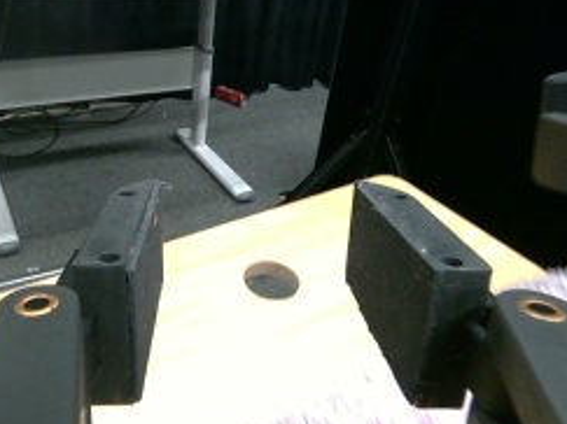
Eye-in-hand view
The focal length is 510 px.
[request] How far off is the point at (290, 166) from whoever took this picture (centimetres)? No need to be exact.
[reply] 192 cm
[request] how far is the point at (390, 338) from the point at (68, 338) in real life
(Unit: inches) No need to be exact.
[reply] 2 in
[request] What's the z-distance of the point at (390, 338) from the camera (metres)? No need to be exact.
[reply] 0.09 m
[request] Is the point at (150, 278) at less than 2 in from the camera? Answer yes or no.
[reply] No
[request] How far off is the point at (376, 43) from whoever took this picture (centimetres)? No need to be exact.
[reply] 143 cm
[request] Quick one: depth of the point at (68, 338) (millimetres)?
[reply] 58 mm
